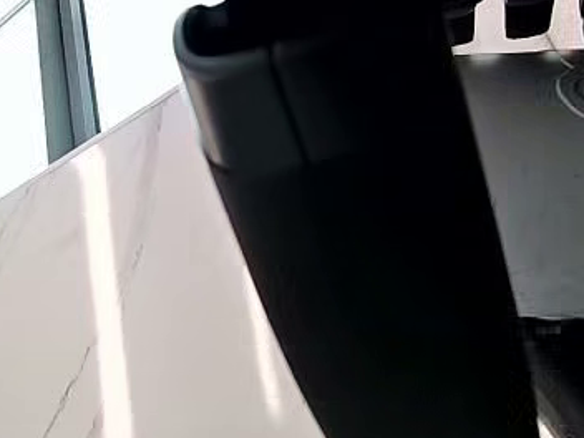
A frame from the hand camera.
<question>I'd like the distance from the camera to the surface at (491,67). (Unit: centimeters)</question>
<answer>about 10.3 centimeters</answer>
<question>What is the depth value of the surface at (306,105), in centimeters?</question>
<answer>about 4.9 centimeters</answer>
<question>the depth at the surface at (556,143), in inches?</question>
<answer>about 3.8 inches</answer>
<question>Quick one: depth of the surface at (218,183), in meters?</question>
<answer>about 0.058 meters</answer>
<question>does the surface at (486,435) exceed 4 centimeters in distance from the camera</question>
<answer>yes</answer>
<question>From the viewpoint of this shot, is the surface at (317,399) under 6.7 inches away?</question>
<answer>yes</answer>
